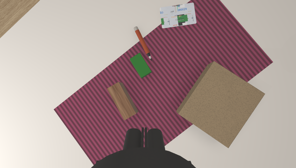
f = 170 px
The estimated depth of the block at [140, 65] from the camera is 41.7 cm.
The estimated depth of the card at [178, 15] from the camera is 43.3 cm.
Comparing the box at [220, 103] and the pen at [142, 42], the more distant object is the pen.
The camera sees the spot at pixel [51, 131] at a depth of 44.3 cm.
Seen from the camera, the spot at pixel [161, 1] lies at a depth of 43.9 cm.
Measured from the camera, the farther of the spot at pixel [91, 101] and the spot at pixel [222, 111] is the spot at pixel [91, 101].
